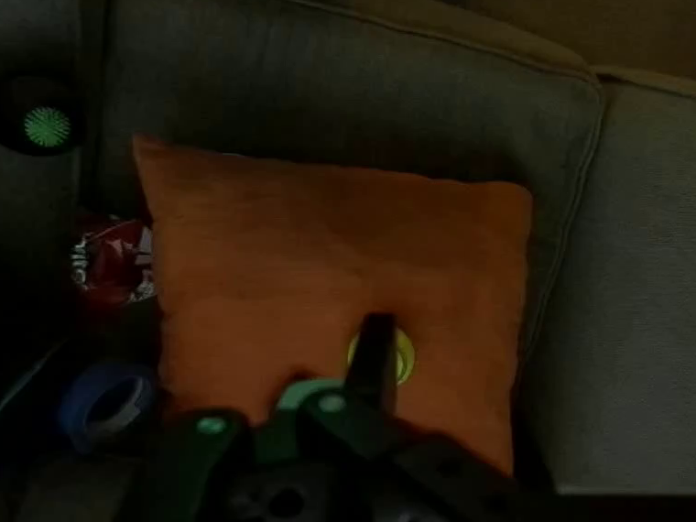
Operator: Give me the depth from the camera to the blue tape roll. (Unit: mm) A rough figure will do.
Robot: 809 mm
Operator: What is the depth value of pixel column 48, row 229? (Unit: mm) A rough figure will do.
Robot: 752 mm
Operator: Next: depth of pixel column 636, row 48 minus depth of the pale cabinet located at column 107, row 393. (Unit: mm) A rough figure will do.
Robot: No pale cabinet in this image
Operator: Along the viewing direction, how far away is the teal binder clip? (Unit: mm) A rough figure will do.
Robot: Teal binder clip not visible
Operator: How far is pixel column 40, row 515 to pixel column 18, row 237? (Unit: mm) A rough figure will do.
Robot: 291 mm
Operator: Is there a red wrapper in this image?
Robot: Yes
